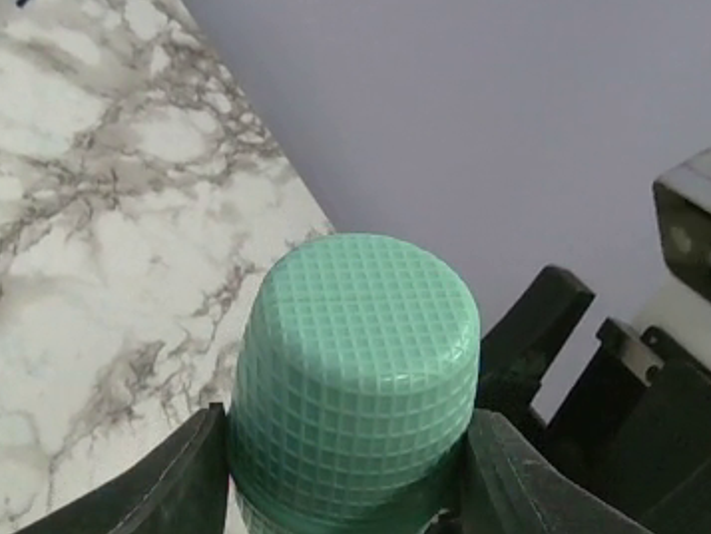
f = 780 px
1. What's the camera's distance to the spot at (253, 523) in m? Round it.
0.15 meters.
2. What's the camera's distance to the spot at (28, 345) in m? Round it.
0.47 meters.
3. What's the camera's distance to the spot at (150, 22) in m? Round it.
0.72 meters.
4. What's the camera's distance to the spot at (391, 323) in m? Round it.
0.12 meters.
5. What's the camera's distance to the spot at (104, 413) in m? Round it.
0.49 meters.
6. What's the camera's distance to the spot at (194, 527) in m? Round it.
0.11 meters.
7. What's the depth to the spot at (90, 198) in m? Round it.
0.57 meters.
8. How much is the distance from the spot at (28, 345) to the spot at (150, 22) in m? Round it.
0.36 meters.
